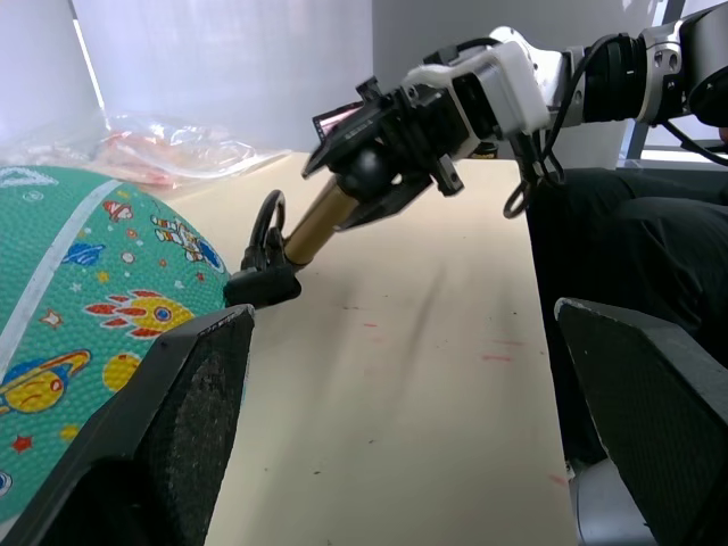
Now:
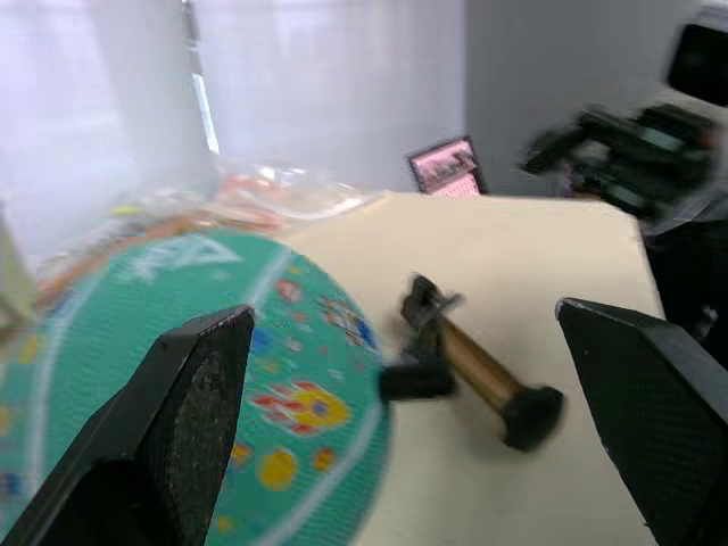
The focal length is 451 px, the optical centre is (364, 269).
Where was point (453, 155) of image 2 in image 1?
hidden
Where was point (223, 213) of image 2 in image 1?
[106, 172]
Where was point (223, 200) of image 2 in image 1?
[106, 158]
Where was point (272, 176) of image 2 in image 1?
[161, 133]
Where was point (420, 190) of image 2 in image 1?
hidden
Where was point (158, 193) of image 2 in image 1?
[28, 151]
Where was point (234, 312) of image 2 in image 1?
on the gripper
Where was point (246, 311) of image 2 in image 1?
on the gripper
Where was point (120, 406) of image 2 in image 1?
on the gripper
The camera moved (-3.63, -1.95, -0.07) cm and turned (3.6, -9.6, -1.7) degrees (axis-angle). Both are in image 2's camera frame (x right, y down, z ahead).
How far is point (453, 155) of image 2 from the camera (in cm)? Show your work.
Same point in image 1: hidden, so can't triangulate
Depth ≈ 124.7 cm
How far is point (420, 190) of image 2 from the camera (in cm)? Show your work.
Same point in image 1: hidden, so can't triangulate
Depth ≈ 113.3 cm
